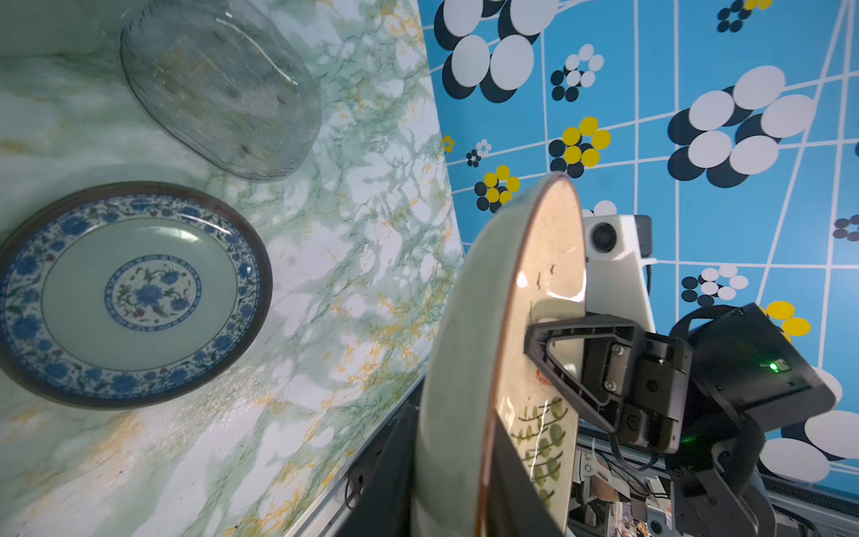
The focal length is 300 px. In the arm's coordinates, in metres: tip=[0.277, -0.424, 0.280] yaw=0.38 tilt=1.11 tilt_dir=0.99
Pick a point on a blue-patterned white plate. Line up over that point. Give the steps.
Blue-patterned white plate: pixel (135, 271)
Where the gripper would land: (150, 338)
Offset right in the picture ≈ -0.011 m
Offset up in the picture ≈ 0.046 m
Picture right, in the arm's axes = (cos(yaw), sin(yaw)) = (cos(0.38), sin(0.38)) = (0.929, 0.371)
Picture up, in the arm's axes = (-sin(yaw), cos(yaw)) = (-0.371, 0.929)
Move = offset right * picture right + offset up * picture up = -0.011 * (0.929, 0.371) + 0.046 * (-0.371, 0.929) = (-0.027, 0.039) m
Target = tip + move = (0.277, -0.424) + (-0.027, 0.039) = (0.250, -0.385) m
Length of the move = sqrt((-0.027)^2 + 0.039^2) = 0.047 m
Lined up before moving (within 0.02 m)? 0.047 >= 0.02, so no
